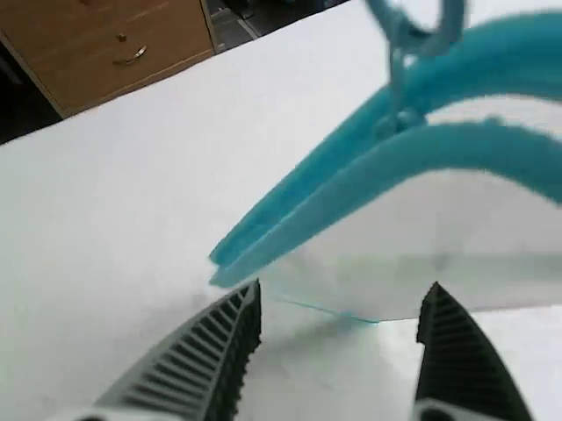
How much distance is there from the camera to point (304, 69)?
350 mm

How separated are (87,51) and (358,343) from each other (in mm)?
1079

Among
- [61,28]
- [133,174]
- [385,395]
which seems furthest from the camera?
[61,28]

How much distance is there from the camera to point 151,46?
112.9 centimetres

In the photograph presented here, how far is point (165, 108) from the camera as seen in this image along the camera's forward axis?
346 millimetres

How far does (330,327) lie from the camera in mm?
257

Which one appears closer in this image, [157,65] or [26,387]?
[26,387]

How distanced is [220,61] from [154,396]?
329mm

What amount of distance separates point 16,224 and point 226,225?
6.49 inches

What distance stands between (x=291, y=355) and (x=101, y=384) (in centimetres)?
12.2

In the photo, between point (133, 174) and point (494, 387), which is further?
point (133, 174)

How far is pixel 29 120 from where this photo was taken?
4.053 feet

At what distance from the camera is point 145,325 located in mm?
267

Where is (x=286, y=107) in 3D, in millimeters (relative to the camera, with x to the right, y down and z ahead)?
(11, -83, 334)

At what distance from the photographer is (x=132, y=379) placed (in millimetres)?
87

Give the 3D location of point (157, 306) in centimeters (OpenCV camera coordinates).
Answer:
(-7.9, 6.8, 27.2)

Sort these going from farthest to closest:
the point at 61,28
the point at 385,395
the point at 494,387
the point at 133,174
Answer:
the point at 61,28, the point at 133,174, the point at 385,395, the point at 494,387

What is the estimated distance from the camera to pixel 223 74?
1.166 feet

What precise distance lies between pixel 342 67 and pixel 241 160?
12.4cm

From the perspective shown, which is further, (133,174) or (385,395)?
(133,174)

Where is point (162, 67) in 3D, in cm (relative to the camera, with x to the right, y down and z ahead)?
(-33.3, -41.2, 119.5)

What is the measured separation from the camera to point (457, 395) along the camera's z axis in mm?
79

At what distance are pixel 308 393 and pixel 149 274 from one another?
5.22 inches
